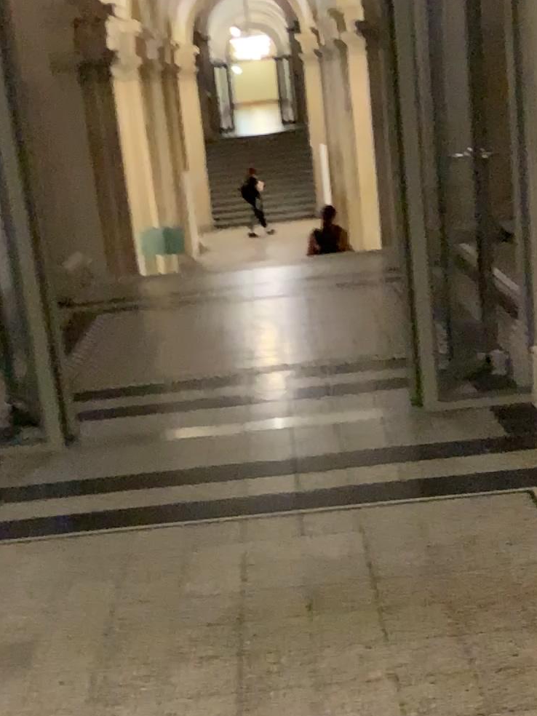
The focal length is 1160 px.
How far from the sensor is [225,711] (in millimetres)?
2904

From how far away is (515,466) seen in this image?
4416 mm

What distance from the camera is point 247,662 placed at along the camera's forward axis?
3.15 metres

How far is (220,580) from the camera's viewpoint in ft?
12.2

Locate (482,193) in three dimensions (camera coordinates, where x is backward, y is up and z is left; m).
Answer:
(-5.02, 0.71, -0.92)

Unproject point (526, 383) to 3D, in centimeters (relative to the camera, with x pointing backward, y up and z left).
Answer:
(-495, -11, -109)

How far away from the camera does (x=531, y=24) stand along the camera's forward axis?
464 cm

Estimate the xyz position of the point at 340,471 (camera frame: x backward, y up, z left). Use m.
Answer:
(-4.52, -0.44, -0.28)

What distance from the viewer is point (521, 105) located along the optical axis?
188 inches

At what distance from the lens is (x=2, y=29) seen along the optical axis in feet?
16.1

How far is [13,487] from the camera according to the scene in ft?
15.6

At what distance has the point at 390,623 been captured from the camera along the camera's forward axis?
3290mm
